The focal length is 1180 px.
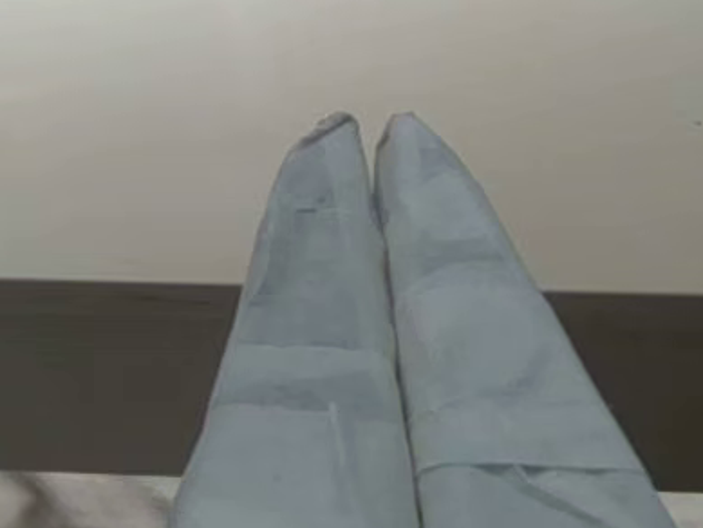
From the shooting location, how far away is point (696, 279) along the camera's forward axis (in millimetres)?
368

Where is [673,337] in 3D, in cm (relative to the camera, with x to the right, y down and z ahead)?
(9.9, 2.2, 37.2)

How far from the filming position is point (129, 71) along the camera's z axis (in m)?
0.46

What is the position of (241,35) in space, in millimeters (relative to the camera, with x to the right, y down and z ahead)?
(-47, -96, 485)

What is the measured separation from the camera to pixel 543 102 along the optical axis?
44.5 centimetres

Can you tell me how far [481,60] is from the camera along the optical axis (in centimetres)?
46.9

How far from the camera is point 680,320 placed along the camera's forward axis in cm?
36.7

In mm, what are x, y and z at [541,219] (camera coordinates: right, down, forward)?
(61, -15, 390)

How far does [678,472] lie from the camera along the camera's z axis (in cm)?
42.0

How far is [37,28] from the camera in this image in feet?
1.61

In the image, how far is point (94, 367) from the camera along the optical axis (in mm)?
388

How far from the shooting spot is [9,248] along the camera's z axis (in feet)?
1.23
